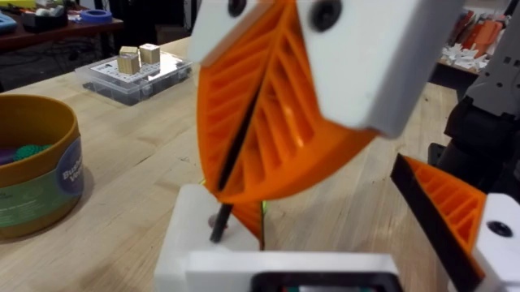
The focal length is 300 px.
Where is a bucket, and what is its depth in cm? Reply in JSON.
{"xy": [36, 174], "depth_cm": 26.4}
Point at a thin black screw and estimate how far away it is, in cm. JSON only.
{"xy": [221, 222], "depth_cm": 14.7}
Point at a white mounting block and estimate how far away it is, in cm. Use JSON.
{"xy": [195, 235], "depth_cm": 13.3}
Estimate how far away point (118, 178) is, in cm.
38.3
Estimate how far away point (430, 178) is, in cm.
13.7
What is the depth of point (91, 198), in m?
0.351
